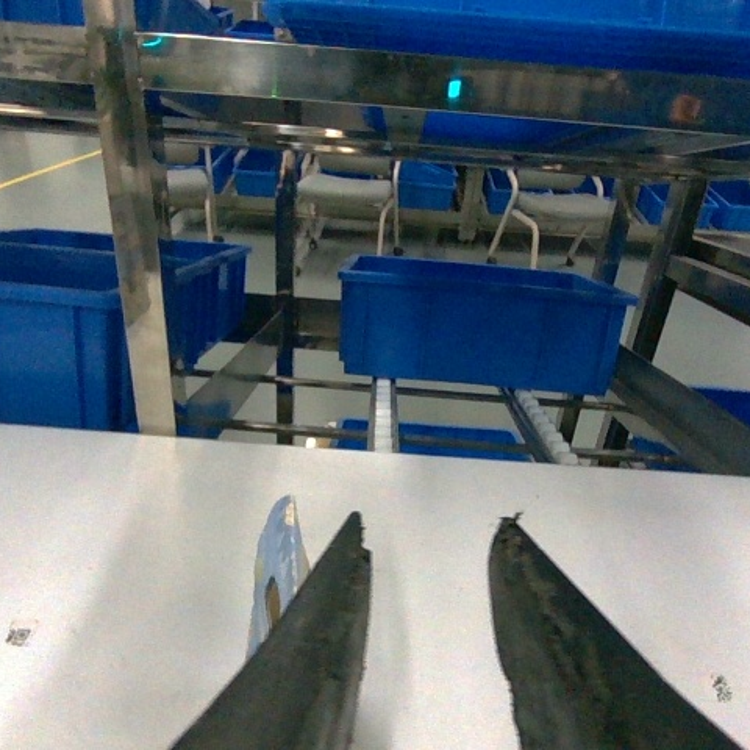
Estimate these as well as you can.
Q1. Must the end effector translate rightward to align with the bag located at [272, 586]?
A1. Nope.

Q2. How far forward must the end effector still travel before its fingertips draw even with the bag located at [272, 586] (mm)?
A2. About 126 millimeters.

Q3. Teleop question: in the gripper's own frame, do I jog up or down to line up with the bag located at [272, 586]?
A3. Down.

